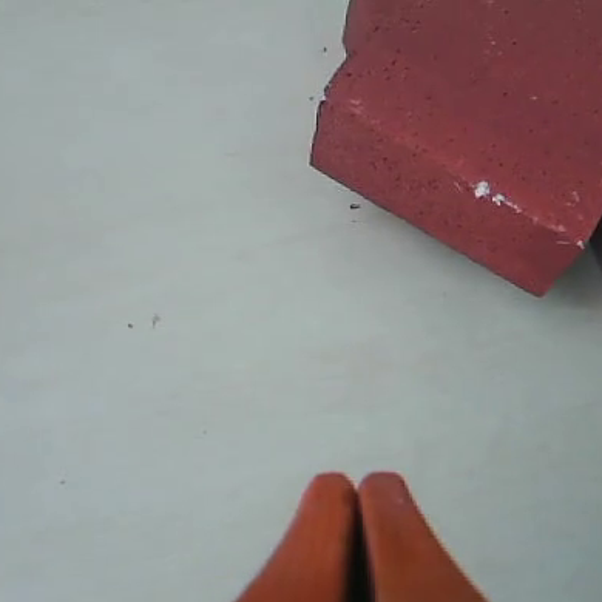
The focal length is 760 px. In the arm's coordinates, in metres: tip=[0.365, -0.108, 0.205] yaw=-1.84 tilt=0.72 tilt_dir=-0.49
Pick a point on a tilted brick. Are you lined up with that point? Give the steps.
Tilted brick: at (505, 119)
Going straight down, the gripper lands at: (253, 575)
Offset right in the picture ≈ 0.089 m
Offset up in the picture ≈ 0.177 m
Picture right, in the arm's axes = (cos(yaw), sin(yaw)) = (cos(-1.84), sin(-1.84)) = (-0.266, -0.964)
Picture up, in the arm's axes = (-sin(yaw), cos(yaw)) = (0.964, -0.266)
Move = offset right · picture right + offset up · picture up = 0.089 · (-0.266, -0.964) + 0.177 · (0.964, -0.266) = (0.147, -0.133) m
Target = tip + move = (0.365, -0.108) + (0.147, -0.133) = (0.512, -0.241) m
Distance to move = √(0.147² + (-0.133)²) = 0.198 m
Lined up (within 0.02 m)? 0.198 ≥ 0.02, so no
